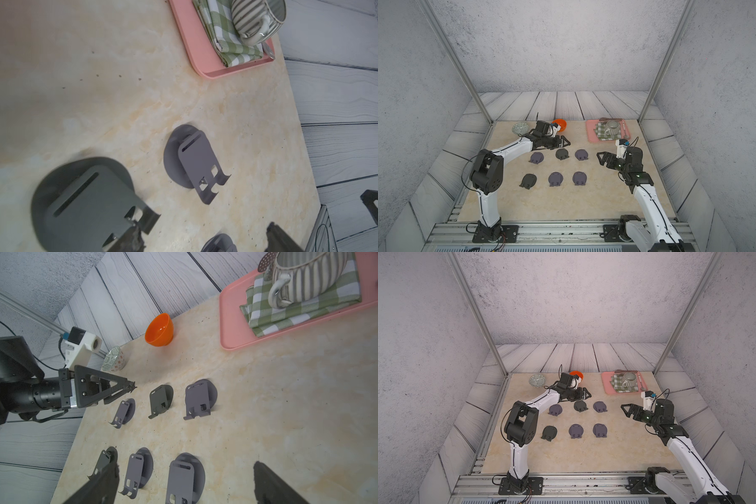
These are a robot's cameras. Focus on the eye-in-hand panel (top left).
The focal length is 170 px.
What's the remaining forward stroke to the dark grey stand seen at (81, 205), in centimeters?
~4.6 centimeters
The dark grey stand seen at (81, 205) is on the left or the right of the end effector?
Left
